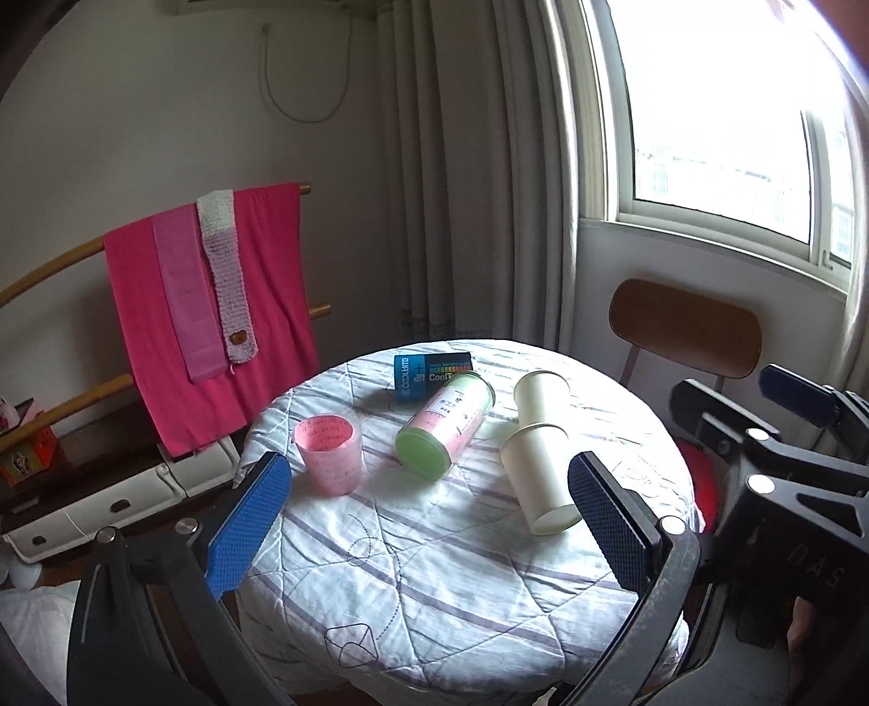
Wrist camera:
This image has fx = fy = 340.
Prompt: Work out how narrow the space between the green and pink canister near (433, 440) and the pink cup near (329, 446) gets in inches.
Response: around 1.4 inches

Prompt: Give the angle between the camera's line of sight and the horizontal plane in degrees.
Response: around 26°

